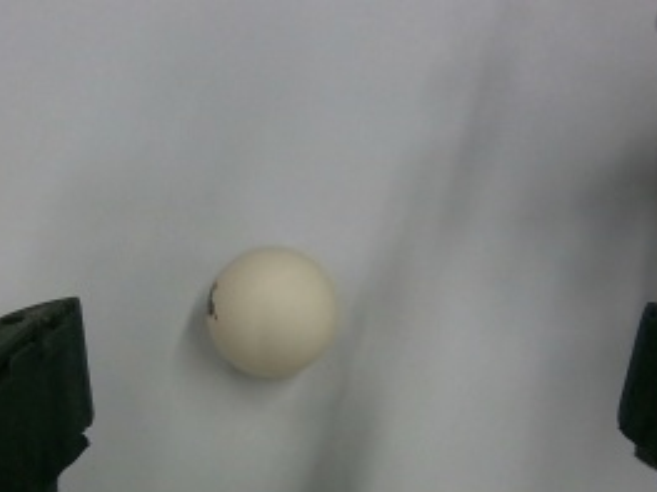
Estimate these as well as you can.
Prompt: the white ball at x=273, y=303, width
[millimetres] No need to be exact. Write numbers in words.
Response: Thirty-seven millimetres

